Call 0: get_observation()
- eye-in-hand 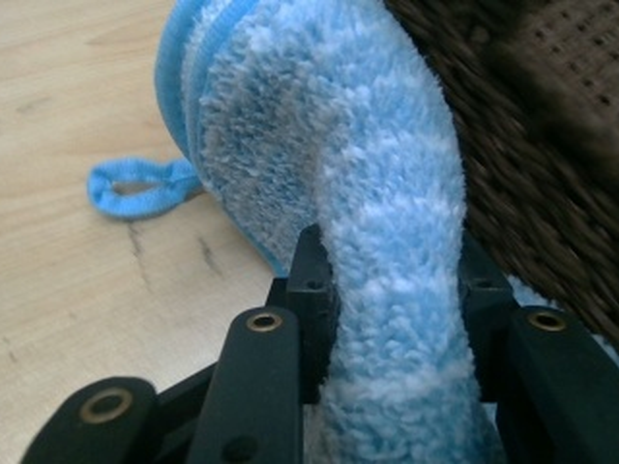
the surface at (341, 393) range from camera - 2.8 in.
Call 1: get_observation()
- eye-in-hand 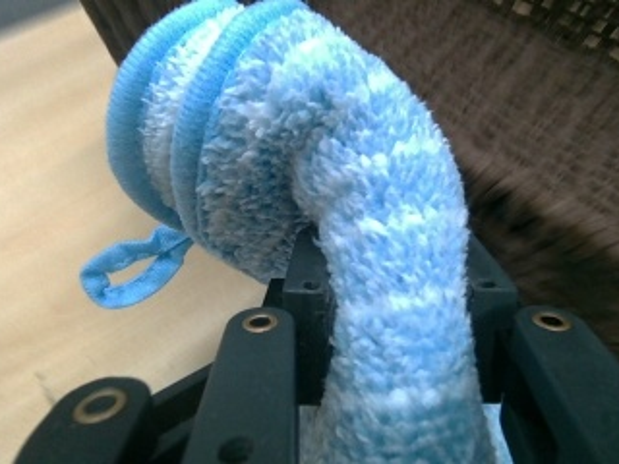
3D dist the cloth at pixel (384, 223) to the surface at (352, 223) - 0.2 in.
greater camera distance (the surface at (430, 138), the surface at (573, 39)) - The surface at (573, 39).
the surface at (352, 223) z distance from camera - 3.0 in.
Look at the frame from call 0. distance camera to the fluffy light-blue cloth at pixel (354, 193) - 3.0 in.
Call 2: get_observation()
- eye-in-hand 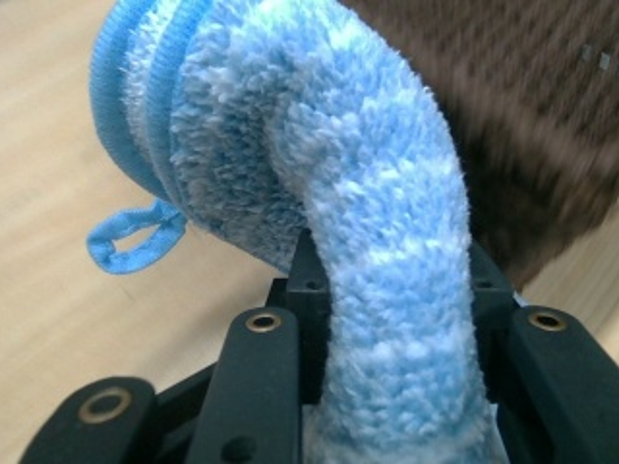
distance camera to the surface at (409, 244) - 2.8 in.
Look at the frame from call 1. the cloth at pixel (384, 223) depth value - 2.9 in.
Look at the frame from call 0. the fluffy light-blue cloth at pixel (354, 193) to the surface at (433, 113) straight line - 0.9 in.
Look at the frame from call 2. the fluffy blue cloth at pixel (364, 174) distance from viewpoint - 2.8 in.
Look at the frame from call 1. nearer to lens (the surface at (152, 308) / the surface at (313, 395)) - The surface at (313, 395).
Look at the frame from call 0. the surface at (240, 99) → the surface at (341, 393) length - 2.4 in.
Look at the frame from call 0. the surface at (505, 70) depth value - 3.4 in.
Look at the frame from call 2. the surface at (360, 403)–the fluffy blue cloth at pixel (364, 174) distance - 1.5 in.
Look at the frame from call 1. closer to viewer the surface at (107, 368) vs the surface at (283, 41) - The surface at (283, 41).
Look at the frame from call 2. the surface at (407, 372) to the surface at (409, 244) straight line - 0.8 in.
